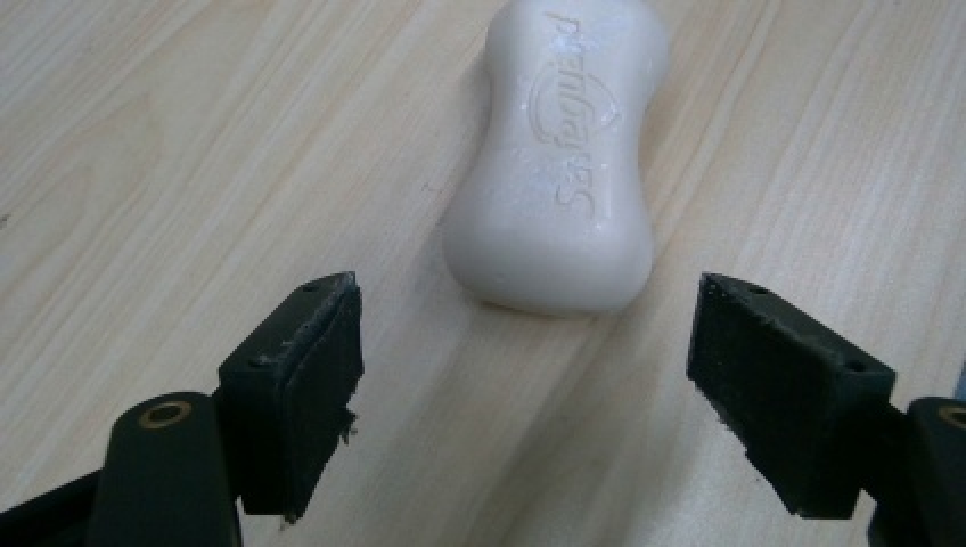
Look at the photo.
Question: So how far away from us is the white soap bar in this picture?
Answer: 113mm

